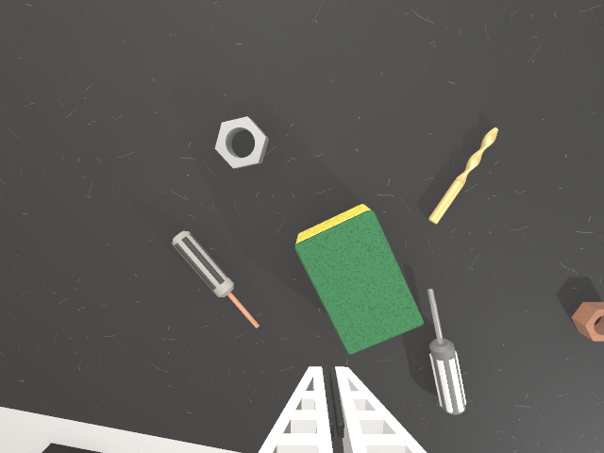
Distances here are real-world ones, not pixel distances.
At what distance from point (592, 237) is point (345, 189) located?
190 millimetres

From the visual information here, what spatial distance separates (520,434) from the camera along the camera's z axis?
10.89 inches

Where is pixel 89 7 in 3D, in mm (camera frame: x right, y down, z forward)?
(-151, -156, 228)

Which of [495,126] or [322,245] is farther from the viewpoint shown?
[495,126]

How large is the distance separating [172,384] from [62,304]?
115 millimetres

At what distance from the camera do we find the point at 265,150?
240 mm

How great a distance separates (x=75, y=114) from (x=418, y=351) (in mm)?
328

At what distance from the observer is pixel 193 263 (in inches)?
9.54

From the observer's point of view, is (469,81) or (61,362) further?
(61,362)

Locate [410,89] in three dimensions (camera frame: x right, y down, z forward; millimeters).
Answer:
(77, -98, 229)

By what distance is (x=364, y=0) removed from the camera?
220 millimetres

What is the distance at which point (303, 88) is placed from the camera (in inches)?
9.14

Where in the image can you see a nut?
(228, 136)

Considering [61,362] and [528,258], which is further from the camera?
[61,362]

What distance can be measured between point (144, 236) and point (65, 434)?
1684mm

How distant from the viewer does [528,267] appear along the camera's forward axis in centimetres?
25.0

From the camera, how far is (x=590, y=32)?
0.218m

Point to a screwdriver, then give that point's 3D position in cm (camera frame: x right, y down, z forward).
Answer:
[207, 268], at (-7.2, 3.2, 24.3)

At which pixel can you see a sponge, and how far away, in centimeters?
(358,278), 21.5 centimeters

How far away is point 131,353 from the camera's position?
10.91 inches
